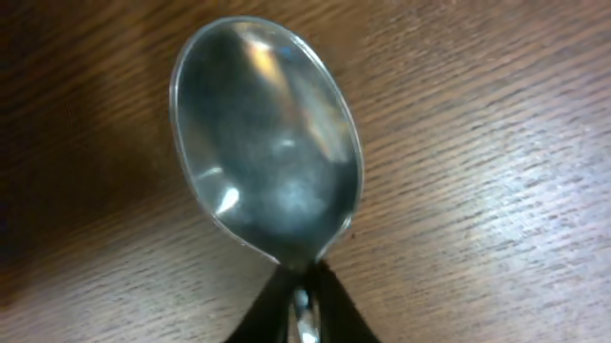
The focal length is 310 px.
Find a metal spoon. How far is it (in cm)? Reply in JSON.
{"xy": [267, 143], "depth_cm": 8.4}
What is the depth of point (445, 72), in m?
0.08
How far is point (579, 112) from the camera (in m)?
0.08
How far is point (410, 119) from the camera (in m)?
0.08
